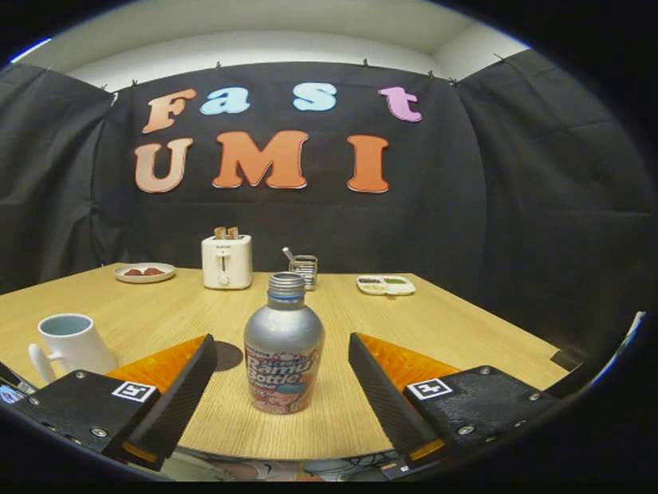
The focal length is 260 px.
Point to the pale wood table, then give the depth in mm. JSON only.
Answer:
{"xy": [435, 326], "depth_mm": 428}

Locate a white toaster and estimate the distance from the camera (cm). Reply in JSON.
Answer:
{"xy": [226, 260], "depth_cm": 58.2}

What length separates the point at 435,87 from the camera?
0.87 metres

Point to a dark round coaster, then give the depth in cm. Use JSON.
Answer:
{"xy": [228, 356], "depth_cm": 30.0}

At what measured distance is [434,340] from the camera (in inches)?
14.65

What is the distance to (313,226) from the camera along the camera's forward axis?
35.00 inches

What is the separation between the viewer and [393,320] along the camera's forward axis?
1.521ft

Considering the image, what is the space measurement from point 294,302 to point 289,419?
14.0 centimetres

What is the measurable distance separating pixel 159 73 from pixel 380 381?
1.41 meters

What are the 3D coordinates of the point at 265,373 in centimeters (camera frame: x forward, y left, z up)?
(17.8, 4.4, -11.4)

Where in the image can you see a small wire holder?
[305,270]

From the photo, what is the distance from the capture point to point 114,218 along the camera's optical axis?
0.77 metres

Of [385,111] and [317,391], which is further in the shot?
[385,111]

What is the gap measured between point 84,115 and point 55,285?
820 mm

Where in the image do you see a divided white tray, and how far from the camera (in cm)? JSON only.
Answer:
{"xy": [386, 285], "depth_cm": 64.8}

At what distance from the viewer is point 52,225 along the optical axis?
53.7 cm

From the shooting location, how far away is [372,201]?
898 millimetres

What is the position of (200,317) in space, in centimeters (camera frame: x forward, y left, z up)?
(42.3, 23.1, -15.1)

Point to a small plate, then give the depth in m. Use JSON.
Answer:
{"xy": [144, 271], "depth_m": 0.634}

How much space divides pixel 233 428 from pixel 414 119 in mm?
1121

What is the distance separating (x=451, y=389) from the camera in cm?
7.2

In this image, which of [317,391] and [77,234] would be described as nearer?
[317,391]
